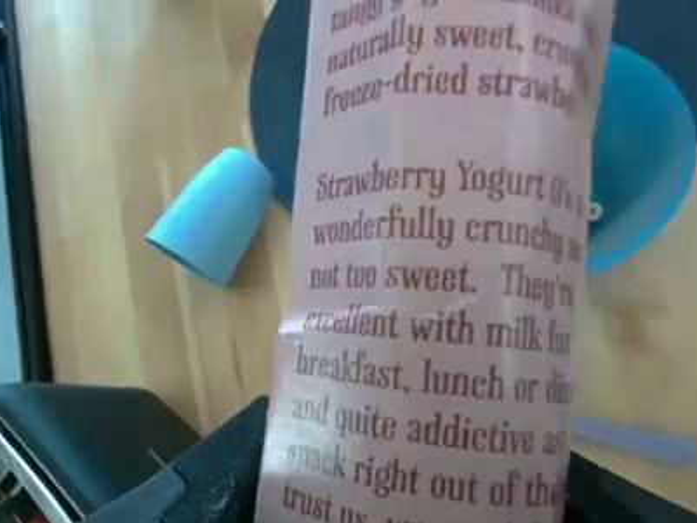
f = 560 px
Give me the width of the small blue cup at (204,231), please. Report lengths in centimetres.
Maybe 6.5 cm.
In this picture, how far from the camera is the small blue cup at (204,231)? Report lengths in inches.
Somewhere near 17.2 in.
